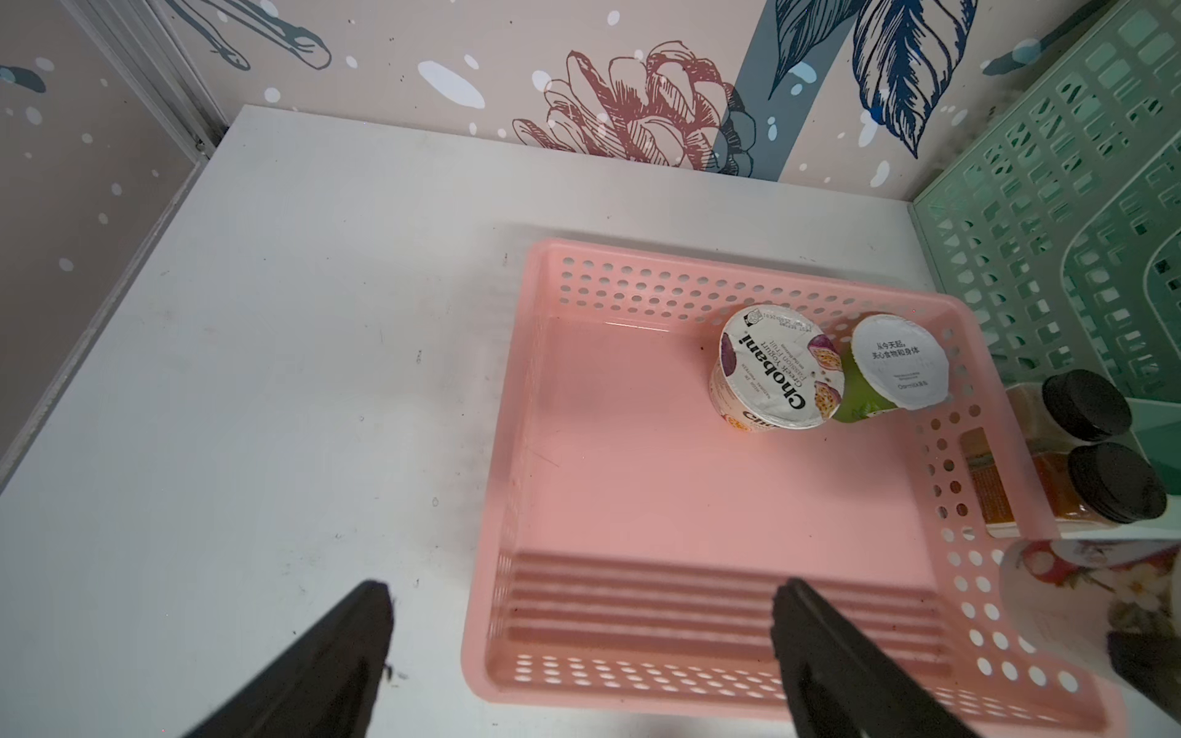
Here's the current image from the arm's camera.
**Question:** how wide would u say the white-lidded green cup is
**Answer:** The real-world width of the white-lidded green cup is close to 2.9 in.

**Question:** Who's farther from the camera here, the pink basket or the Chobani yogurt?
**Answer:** Between the Chobani yogurt and the pink basket, the one that lies farther from the camera is the Chobani yogurt.

